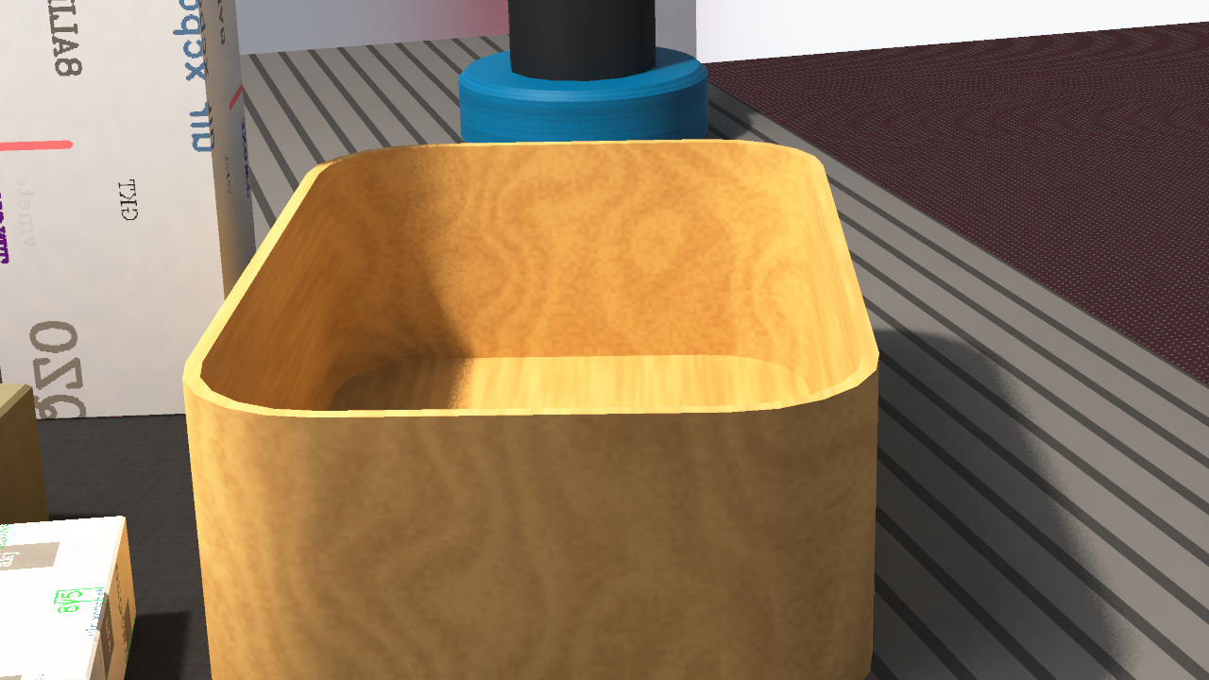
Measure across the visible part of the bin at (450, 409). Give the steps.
Physical span ≈ 15.3 cm
Edges: (185, 409), (877, 409)
Span in pixels = 877 - 185 = 692 px
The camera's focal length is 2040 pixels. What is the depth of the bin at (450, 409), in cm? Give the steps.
Depth = focal length · physical span / span in pixels = 2040 · 15.3 / 692 = 45.1 cm
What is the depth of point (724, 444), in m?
0.43
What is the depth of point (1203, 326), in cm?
329.3
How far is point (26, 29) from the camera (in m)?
0.60
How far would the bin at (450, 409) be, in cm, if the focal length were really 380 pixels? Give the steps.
Depth = focal length · physical span / span in pixels = 380 · 15.3 / 692 = 8.4 cm
